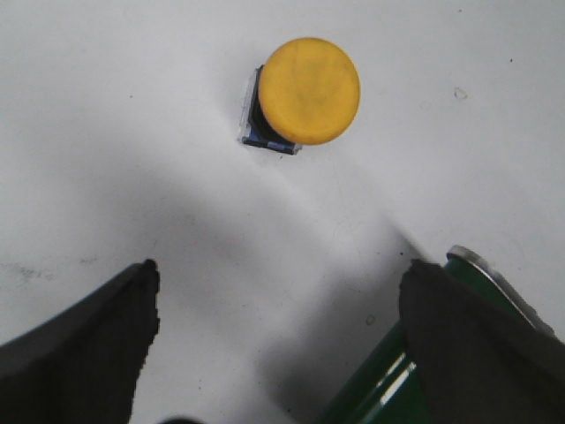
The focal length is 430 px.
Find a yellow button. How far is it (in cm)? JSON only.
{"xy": [309, 83], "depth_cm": 15.5}
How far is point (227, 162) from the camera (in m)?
0.225
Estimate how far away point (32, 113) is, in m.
0.202
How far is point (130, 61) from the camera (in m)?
0.211
